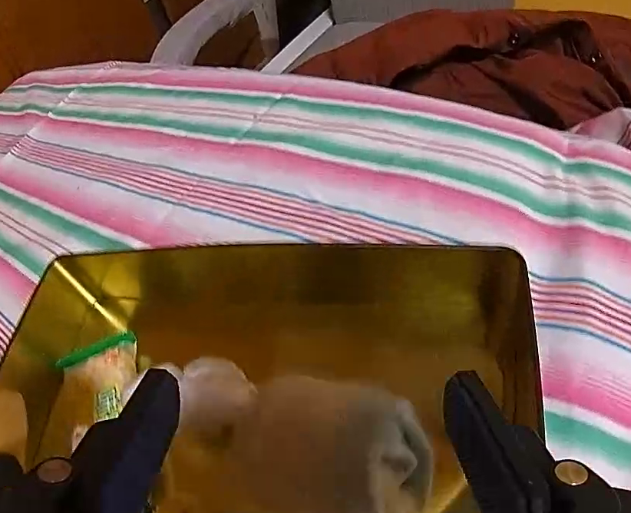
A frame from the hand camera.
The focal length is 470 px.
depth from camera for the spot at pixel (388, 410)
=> Approx. 143 mm.
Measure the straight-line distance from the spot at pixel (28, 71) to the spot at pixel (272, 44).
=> Approx. 794 mm.
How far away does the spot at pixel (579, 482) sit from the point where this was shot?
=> Approx. 71 mm.
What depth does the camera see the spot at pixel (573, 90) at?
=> Approx. 442 mm.
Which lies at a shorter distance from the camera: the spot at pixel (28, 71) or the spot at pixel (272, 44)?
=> The spot at pixel (28, 71).
